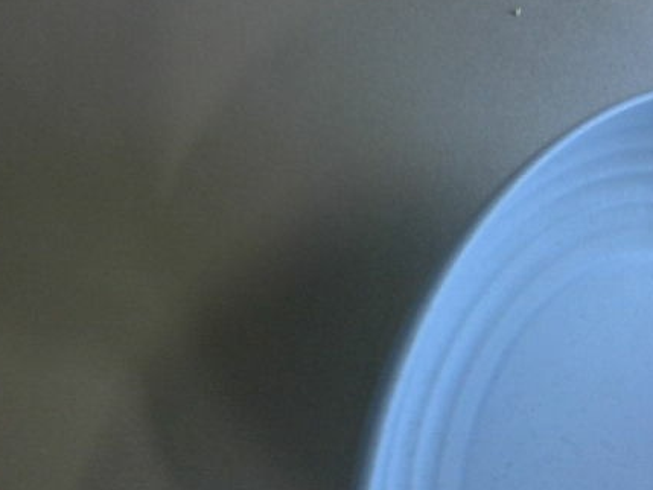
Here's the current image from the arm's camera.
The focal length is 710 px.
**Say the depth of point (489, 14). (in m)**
0.210 metres

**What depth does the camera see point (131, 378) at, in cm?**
17.9 centimetres

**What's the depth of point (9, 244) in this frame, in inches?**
6.4 inches

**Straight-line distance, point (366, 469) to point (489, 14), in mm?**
134 millimetres

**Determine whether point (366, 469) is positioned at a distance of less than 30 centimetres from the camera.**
yes

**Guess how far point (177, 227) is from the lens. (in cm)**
17.8 centimetres

